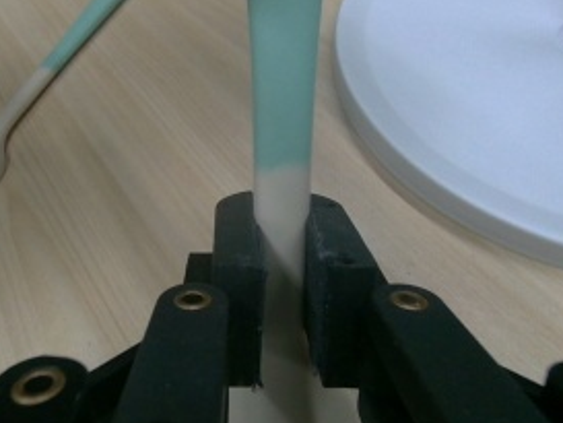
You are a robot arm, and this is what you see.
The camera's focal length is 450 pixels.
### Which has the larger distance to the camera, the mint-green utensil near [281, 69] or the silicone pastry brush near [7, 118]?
silicone pastry brush

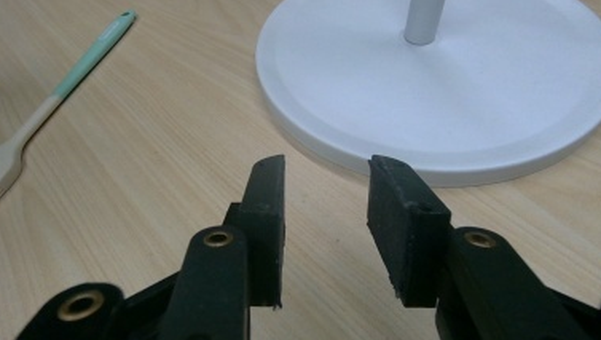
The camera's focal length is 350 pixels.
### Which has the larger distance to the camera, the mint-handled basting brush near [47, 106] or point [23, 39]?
point [23, 39]

